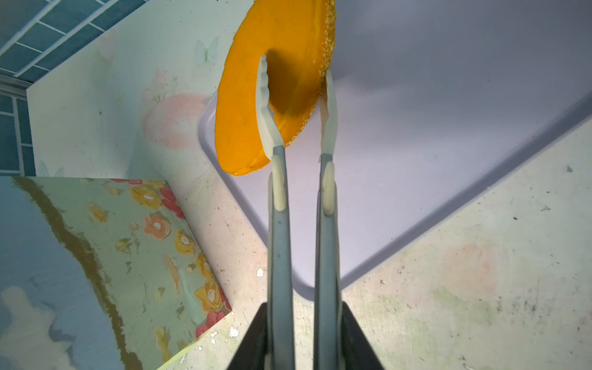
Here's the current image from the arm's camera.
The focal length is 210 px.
In the photo, is the flat round orange bun seen at column 244, row 105 right or left of the lilac tray seen at column 449, row 128?
A. right
B. left
Answer: B.
Would the gripper fingertips undershoot the lilac tray seen at column 449, row 128 given a forward move of 8 centimetres?
A. Yes
B. No
Answer: A.
